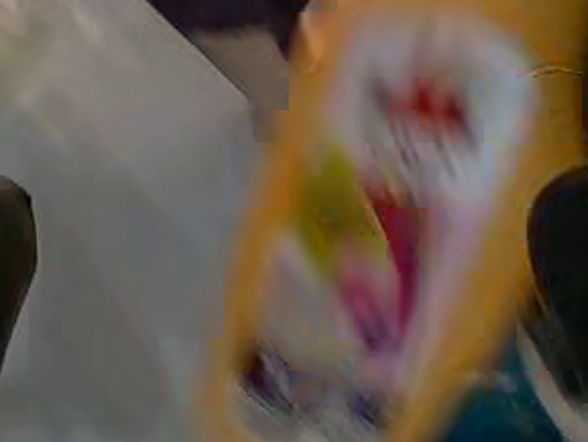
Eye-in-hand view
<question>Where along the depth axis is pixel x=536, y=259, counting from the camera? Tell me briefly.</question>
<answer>Roughly 10.7 centimeters from the viewpoint.</answer>
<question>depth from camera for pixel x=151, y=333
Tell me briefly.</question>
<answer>Depth: 39.2 centimeters.</answer>
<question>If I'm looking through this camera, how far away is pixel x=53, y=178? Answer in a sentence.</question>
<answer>Its depth is about 41.0 centimeters.</answer>
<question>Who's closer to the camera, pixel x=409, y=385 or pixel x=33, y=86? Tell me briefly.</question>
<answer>Pixel x=409, y=385, by the look of it.</answer>
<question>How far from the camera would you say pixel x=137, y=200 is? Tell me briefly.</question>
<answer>Looks like 48.5 centimeters.</answer>
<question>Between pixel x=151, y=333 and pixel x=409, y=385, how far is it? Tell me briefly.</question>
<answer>Close to 23.8 centimeters.</answer>
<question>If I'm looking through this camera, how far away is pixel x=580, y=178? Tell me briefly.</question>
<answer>Maybe 10.6 centimeters.</answer>
